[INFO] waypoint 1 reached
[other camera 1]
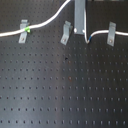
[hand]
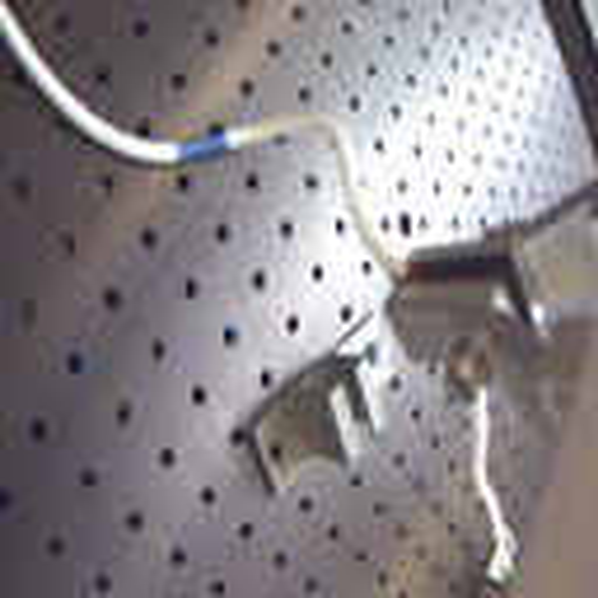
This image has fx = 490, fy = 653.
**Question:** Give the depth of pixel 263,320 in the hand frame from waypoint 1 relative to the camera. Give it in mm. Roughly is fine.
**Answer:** Estimated at 228 mm.

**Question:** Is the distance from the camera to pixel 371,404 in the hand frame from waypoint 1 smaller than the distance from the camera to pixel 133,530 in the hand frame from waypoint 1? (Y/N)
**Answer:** N

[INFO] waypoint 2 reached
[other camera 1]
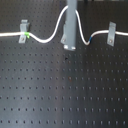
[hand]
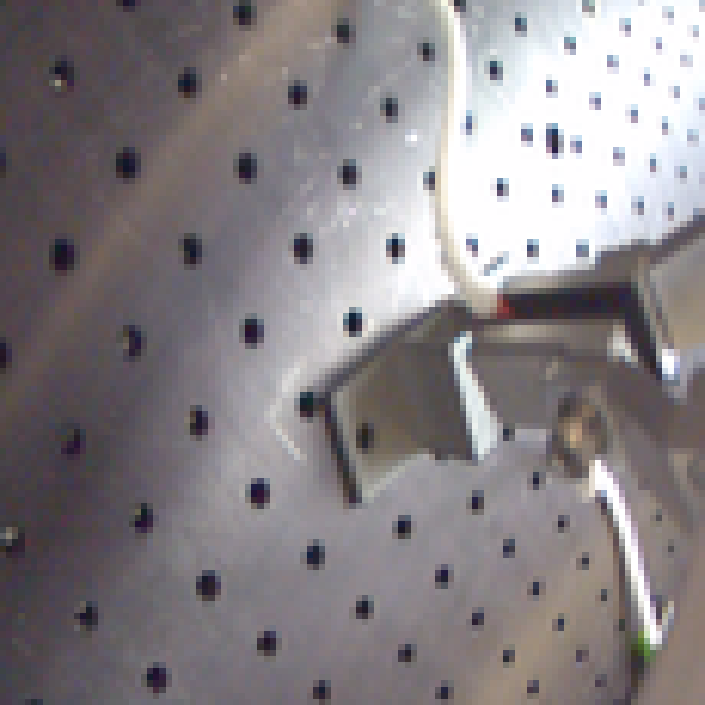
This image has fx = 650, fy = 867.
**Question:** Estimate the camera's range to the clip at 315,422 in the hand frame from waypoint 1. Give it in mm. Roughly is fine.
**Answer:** It's about 230 mm away.

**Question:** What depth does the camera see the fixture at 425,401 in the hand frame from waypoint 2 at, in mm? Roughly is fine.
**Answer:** It's about 200 mm away.

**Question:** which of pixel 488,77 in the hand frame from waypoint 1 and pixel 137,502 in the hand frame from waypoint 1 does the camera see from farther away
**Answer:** Pixel 488,77 in the hand frame from waypoint 1 is further.

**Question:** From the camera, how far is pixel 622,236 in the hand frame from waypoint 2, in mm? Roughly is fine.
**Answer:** It's 282 mm away.

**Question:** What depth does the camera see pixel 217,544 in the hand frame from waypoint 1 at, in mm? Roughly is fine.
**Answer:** Somewhere near 212 mm.

